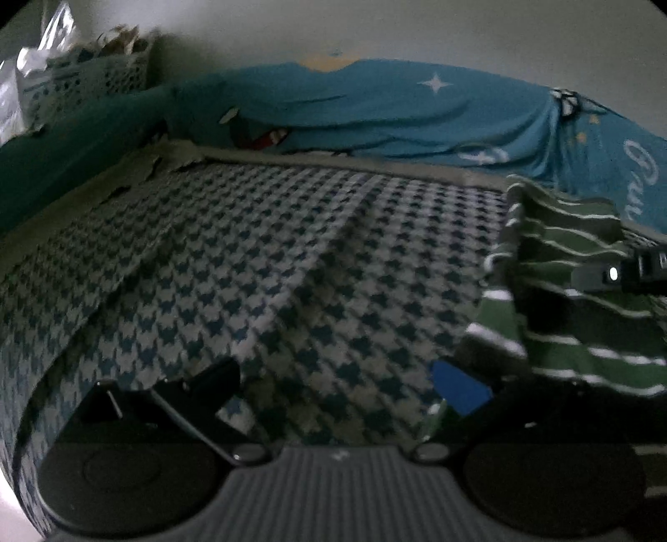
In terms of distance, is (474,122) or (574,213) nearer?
(574,213)

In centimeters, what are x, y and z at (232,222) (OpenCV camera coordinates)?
(-10.9, -6.7, 29.9)

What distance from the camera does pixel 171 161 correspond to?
438 mm

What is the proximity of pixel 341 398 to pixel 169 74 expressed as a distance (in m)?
0.78

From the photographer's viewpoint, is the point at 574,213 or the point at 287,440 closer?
the point at 287,440

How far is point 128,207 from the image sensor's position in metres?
0.33

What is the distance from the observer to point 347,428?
138 millimetres

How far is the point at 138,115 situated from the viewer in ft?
1.33

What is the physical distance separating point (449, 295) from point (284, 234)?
0.506ft

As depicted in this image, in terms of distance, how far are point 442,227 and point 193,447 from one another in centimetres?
27.7

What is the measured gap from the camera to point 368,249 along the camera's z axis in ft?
0.85

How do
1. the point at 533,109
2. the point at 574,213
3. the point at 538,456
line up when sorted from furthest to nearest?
the point at 533,109, the point at 574,213, the point at 538,456

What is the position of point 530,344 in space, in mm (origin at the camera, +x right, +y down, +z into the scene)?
(113, 34, 160)

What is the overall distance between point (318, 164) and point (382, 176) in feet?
0.31

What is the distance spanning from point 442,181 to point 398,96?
0.14 m

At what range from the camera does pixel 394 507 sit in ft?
0.14

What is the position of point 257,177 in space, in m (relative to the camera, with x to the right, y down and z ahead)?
(-0.110, -0.148, 0.388)

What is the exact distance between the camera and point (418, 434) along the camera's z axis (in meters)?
0.14

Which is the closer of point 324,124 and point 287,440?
point 287,440

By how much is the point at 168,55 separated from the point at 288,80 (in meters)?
0.39

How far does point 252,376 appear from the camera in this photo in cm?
15.1

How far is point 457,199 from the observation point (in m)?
0.33

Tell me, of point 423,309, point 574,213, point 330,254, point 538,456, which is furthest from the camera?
point 574,213
